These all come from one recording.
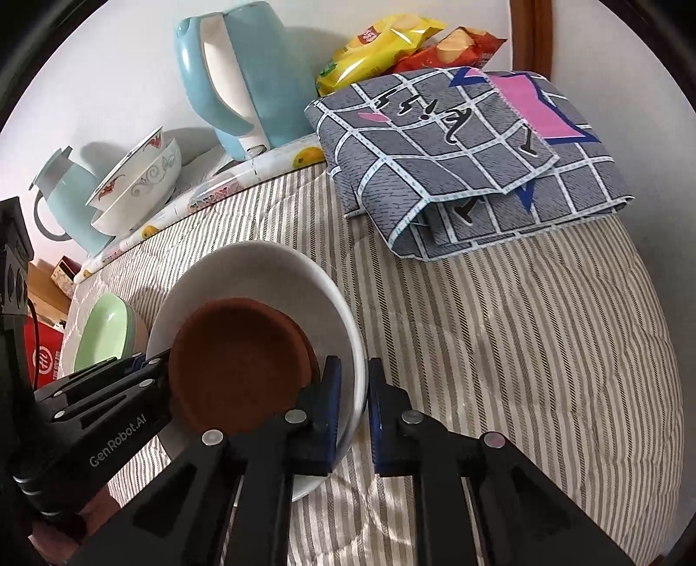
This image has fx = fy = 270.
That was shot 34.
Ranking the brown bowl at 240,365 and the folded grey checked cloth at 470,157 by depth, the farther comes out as the folded grey checked cloth.
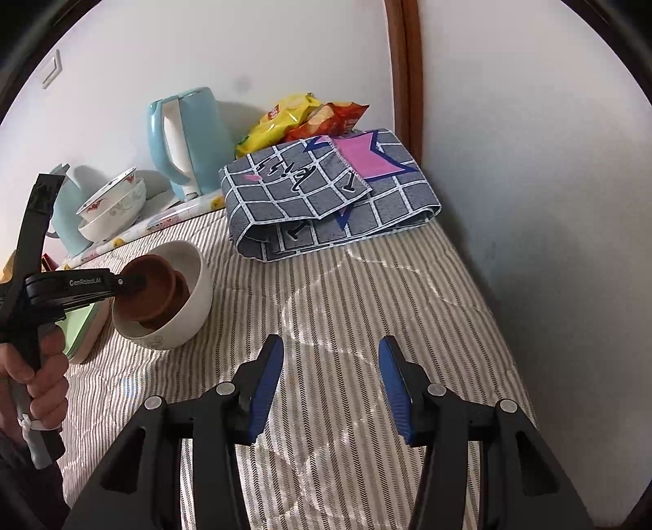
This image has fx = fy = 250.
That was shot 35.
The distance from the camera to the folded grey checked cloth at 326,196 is 297 millimeters.
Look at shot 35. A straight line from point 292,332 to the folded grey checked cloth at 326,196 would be 169 millimeters long.
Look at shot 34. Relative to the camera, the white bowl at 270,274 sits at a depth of 131 millimeters.
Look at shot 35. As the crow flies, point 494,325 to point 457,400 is 175 millimeters.
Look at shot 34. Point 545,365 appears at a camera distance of 129 millimeters.
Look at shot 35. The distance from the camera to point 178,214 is 354 millimeters.
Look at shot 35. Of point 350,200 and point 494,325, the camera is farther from point 350,200.
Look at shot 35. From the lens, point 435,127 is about 406 millimeters away.
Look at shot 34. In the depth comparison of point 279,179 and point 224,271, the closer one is point 224,271.
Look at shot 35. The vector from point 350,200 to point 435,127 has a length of 306 millimeters.
